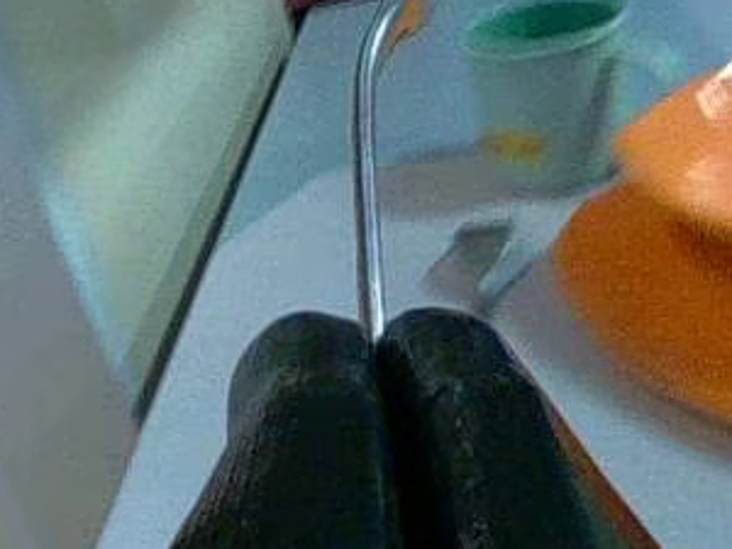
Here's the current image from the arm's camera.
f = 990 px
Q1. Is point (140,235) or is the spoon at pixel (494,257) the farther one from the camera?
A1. point (140,235)

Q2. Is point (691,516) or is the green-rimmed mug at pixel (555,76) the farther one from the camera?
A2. green-rimmed mug at pixel (555,76)

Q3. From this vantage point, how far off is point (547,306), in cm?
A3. 40.3

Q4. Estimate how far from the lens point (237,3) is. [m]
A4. 0.745

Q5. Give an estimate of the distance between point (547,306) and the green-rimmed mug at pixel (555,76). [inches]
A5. 4.5

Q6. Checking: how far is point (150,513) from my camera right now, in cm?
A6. 34.9

